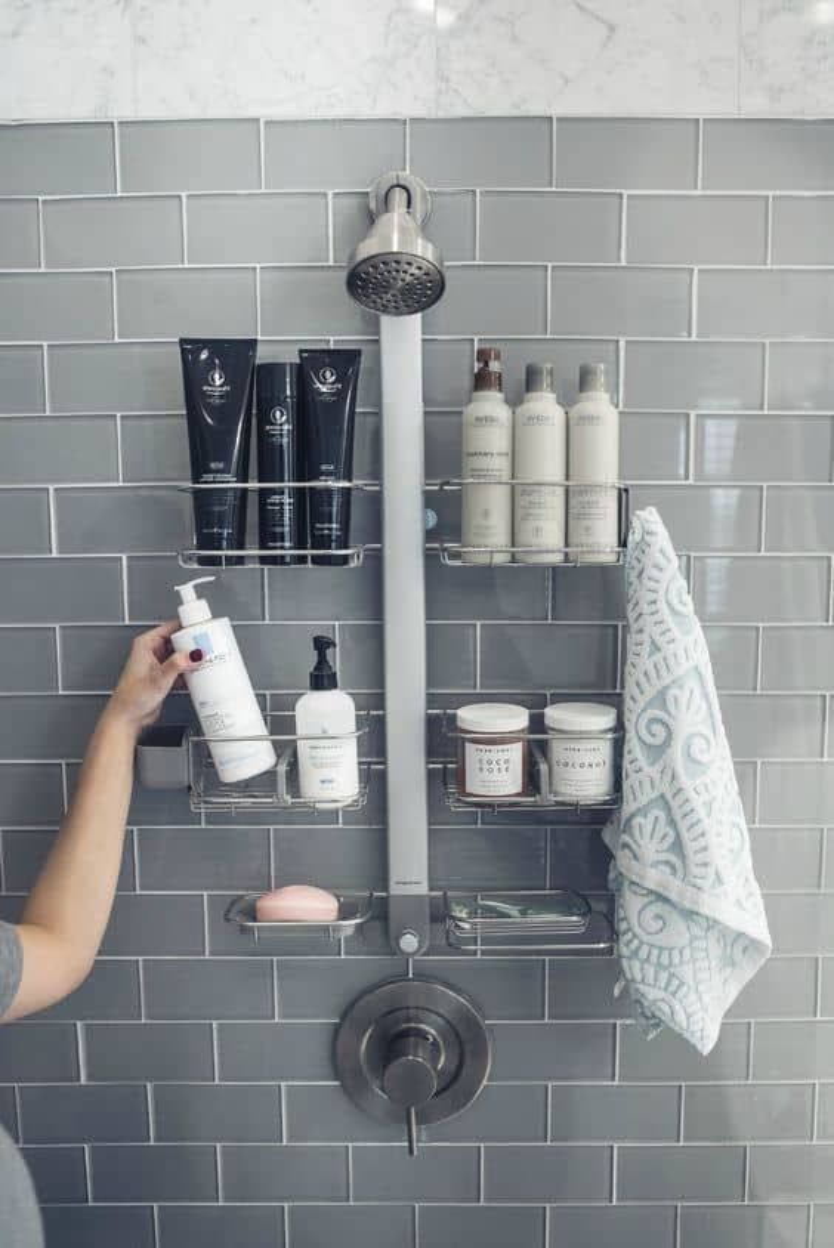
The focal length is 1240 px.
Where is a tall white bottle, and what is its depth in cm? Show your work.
Pixel: (487, 466)
Edges: (487, 562), (488, 346)
Size in the image = sqrt((488 - 487)**2 + (562 - 346)**2) = 216 px
Real size ~ 21.2 cm
Distance = focal length * real size / size in the image = 1240 * 21.2 / 216 = 121.7 cm
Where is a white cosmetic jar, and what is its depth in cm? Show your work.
Pixel: (581, 750)
Edges: (578, 703), (584, 800)
Size in the image = sqrt((584 - 578)**2 + (800 - 703)**2) = 97 px
Real size ~ 9.7 cm
Distance = focal length * real size / size in the image = 1240 * 9.7 / 97 = 124.0 cm
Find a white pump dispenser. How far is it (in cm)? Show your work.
Pixel: (222, 689)
Edges: (187, 581), (249, 778)
Size in the image = sqrt((249 - 187)**2 + (778 - 581)**2) = 207 px
Real size ~ 20.0 cm
Distance = focal length * real size / size in the image = 1240 * 20.0 / 207 = 119.8 cm
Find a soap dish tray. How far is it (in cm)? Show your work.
Pixel: (527, 923)
Edges: (445, 917), (612, 930)
Size in the image = sqrt((612 - 445)**2 + (930 - 917)**2) = 168 px
Real size ~ 17.5 cm
Distance = focal length * real size / size in the image = 1240 * 17.5 / 168 = 129.2 cm
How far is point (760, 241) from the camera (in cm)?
129.3
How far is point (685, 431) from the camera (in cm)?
131.2
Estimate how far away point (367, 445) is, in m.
1.304
